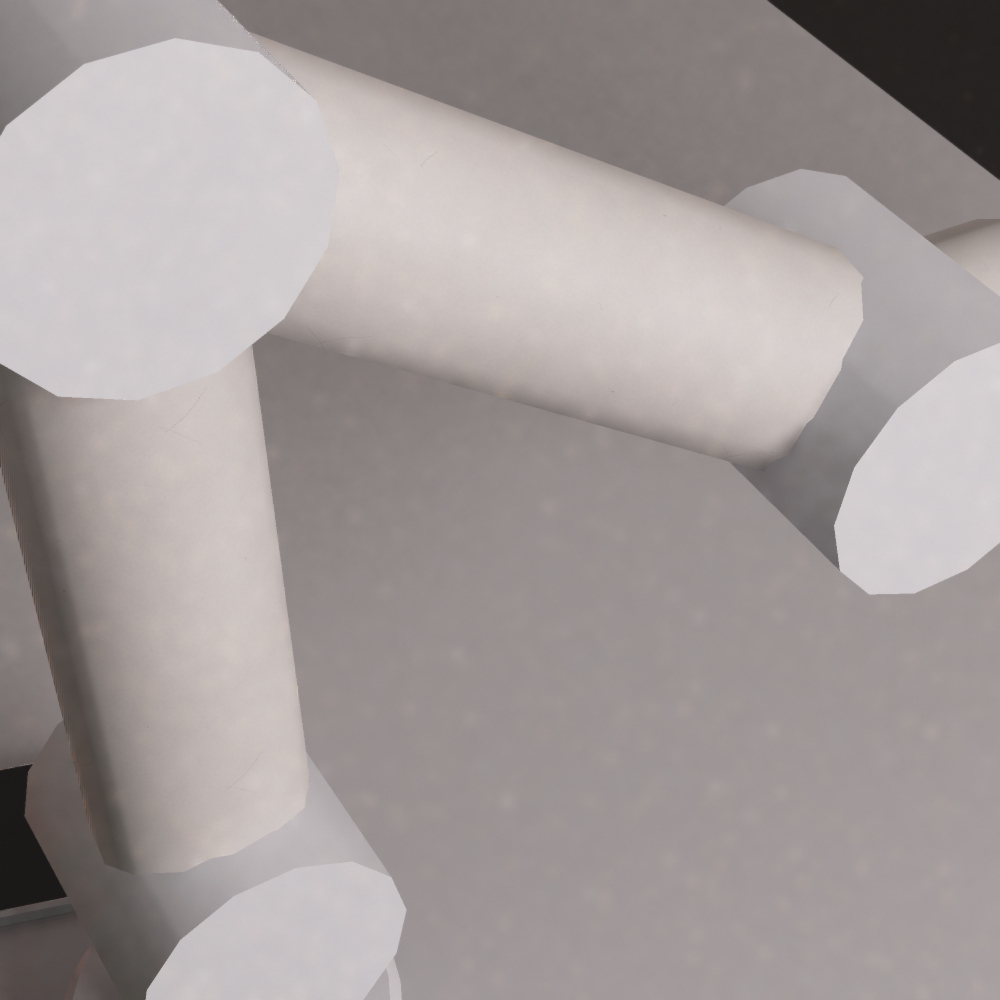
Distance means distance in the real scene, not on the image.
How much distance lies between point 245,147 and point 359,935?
288mm

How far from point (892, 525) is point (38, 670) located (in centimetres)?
42.4

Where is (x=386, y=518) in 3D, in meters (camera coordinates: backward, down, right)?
(-0.952, 0.008, -0.051)

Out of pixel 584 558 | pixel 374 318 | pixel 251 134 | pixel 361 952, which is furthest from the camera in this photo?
pixel 584 558

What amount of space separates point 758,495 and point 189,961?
43.0 cm

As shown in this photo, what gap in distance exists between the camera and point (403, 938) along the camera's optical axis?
780 millimetres

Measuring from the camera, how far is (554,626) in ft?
2.96

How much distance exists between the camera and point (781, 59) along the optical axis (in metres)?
1.25

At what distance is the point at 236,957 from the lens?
62.3cm

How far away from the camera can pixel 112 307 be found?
459 millimetres

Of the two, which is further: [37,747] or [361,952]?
[37,747]

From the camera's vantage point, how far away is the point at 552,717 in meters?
0.86

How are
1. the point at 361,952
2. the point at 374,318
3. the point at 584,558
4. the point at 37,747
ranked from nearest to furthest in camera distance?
1. the point at 374,318
2. the point at 361,952
3. the point at 37,747
4. the point at 584,558

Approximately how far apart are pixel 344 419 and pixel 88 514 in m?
0.48

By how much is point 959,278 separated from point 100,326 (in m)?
0.26

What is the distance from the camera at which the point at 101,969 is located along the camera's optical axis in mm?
727

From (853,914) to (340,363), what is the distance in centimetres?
39.4

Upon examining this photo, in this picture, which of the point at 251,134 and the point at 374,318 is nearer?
the point at 251,134

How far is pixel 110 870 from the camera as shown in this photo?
0.63 m

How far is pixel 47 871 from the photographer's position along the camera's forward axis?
0.79 metres

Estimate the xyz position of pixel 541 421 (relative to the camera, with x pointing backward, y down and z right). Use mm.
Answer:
(-1003, -37, 20)

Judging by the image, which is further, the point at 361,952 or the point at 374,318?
the point at 361,952

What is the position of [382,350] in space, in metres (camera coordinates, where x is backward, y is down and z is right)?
(-0.521, -0.037, -0.029)
